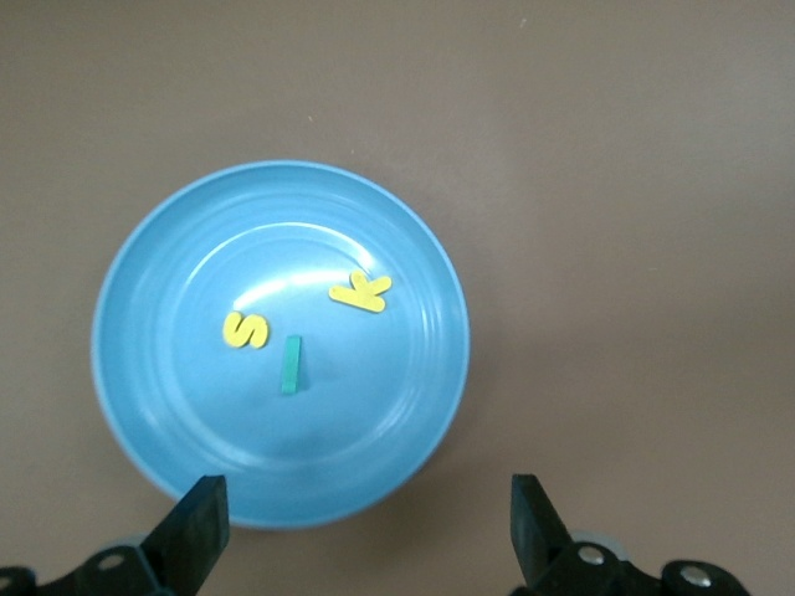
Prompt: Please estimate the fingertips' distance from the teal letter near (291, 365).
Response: around 119 mm

